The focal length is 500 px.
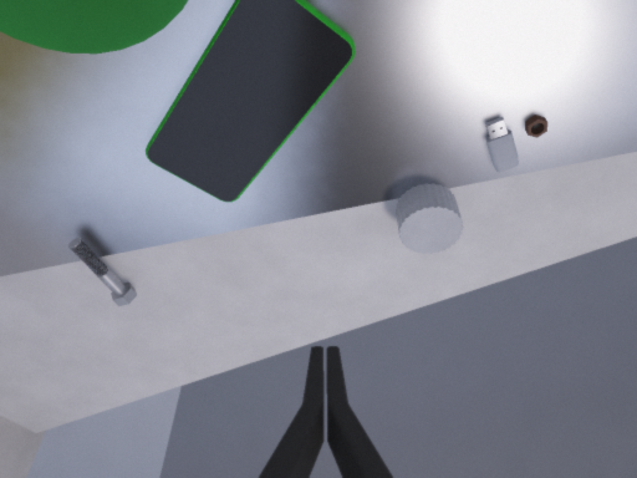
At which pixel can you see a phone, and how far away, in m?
(249,93), 0.324 m

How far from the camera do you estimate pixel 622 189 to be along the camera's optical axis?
383 mm

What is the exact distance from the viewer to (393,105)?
33.7 centimetres

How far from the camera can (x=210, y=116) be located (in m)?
0.335

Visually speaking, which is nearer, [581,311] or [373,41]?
[373,41]

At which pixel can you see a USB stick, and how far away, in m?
[502, 146], 0.349 m

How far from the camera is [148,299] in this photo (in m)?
0.478

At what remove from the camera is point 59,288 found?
46.9 cm

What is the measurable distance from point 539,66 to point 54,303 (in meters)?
0.460

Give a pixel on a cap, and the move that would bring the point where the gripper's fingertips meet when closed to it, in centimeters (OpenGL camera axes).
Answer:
[428, 219], offset (7.8, 5.6, -20.5)

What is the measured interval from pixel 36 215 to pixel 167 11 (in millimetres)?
223

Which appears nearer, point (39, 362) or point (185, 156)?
point (185, 156)

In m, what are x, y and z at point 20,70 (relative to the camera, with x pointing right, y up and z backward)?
(-0.192, 0.108, -0.324)

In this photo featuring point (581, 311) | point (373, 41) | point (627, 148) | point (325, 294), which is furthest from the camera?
point (581, 311)

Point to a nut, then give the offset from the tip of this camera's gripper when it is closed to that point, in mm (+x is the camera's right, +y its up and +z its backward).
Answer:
(538,130), offset (149, 116, -182)

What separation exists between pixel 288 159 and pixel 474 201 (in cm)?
14.9

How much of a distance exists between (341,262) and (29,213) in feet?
0.851

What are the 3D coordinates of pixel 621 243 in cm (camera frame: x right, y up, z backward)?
(42.2, -0.6, -70.0)

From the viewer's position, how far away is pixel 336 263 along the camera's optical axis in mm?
441

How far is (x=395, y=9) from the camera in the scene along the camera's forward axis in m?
0.295

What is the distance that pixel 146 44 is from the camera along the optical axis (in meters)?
0.311

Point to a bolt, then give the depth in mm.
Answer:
(103, 273), 434 mm
